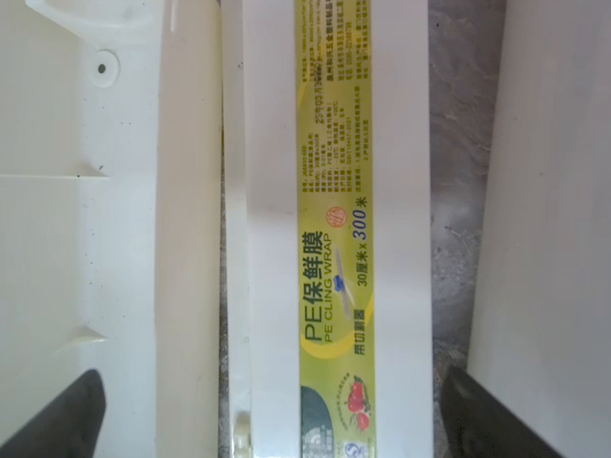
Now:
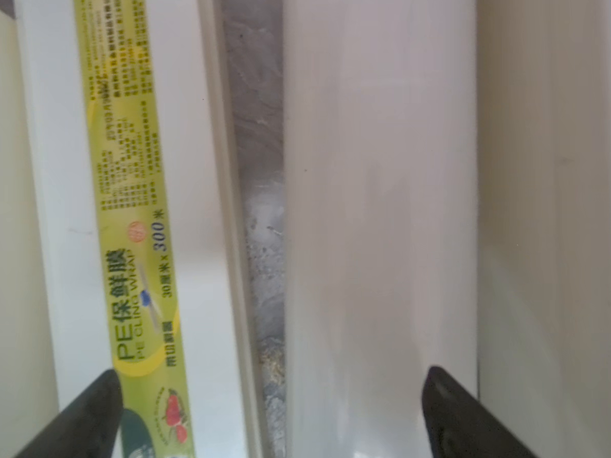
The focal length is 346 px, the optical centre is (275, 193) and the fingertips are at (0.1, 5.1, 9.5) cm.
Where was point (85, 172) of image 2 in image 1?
[290, 153]
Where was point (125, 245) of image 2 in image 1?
[323, 229]
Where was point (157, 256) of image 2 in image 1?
[355, 243]
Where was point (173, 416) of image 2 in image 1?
[355, 402]
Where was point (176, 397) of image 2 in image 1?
[361, 385]
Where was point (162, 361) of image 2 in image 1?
[350, 348]
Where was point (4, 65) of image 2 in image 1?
[212, 41]
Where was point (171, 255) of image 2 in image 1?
[370, 244]
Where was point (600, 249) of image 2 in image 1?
out of view
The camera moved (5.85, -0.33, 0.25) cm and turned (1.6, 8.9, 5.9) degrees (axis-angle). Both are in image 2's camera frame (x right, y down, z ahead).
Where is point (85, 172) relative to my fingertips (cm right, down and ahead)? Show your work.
In image 1: (290, 153)
Lens distortion: small
Corrected for the turn = (290, 153) rotated by (-1.6, -8.9, -5.9) degrees = (232, 164)
Parallax in x = 232 - 85 = 147 px
Pixels from centre = 232 - 275 = -43 px
Depth = (focal length · move right - pixels from centre · move ahead) / parallax = (346 · 5.85 - (-43) · 0.25) / 147 = (2024.1 - (-10.75)) / 147 = 2034.85 / 147 = 13.8 cm
Right of the camera = (x - centre x) · depth / focal length = (85 - 275) · 13.8 / 346 = -7.6 cm
Down from the camera = (y - centre y) · depth / focal length = (172 - 193) · 13.8 / 346 = -0.8 cm
Offset = (right, down, depth) - fingertips = (-7.6, -0.8, 13.8) - (0.1, 5.1, 9.5) = (-7.7, -5.9, 4.3) cm
Between the fingers? no
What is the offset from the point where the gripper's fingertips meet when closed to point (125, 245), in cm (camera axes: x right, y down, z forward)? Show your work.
In image 1: (323, 229)
Lens distortion: small
Corrected for the turn = (323, 229) rotated by (-1.6, -8.9, -5.9) degrees = (273, 236)
Parallax in x = 273 - 125 = 148 px
Pixels from centre = 273 - 275 = -2 px
Depth = (focal length · move right - pixels from centre · move ahead) / parallax = (346 · 5.85 - (-2) · 0.25) / 148 = (2024.1 - (-0.5)) / 148 = 2024.6 / 148 = 13.7 cm
Right of the camera = (x - centre x) · depth / focal length = (125 - 275) · 13.7 / 346 = -5.9 cm
Down from the camera = (y - centre y) · depth / focal length = (245 - 193) · 13.7 / 346 = 2.1 cm
Offset = (right, down, depth) - fingertips = (-5.9, 2.1, 13.7) - (0.1, 5.1, 9.5) = (-6.0, -3.0, 4.2) cm
Between the fingers? no
